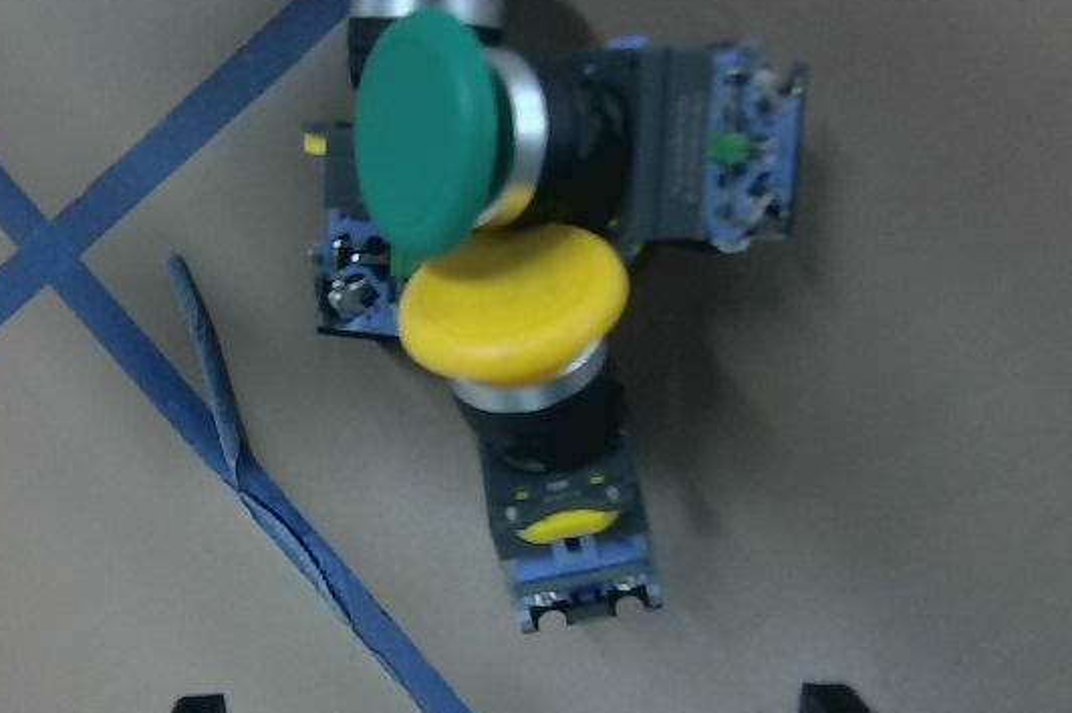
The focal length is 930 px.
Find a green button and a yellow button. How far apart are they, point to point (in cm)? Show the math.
Green button: at (430, 95), depth ≈ 14.0 cm
Yellow button: at (504, 311), depth ≈ 14.8 cm
Gap across the image ≈ 3.4 cm
Depth gap = 14.8 − 14.0 = 0.8 cm
Straight-line distance = √(gap across the image² + depth gap²) = √(3.4² + 0.8²) = 3.5 cm
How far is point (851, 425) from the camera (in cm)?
20.6
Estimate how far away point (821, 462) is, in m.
0.209
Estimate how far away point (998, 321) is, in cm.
19.9
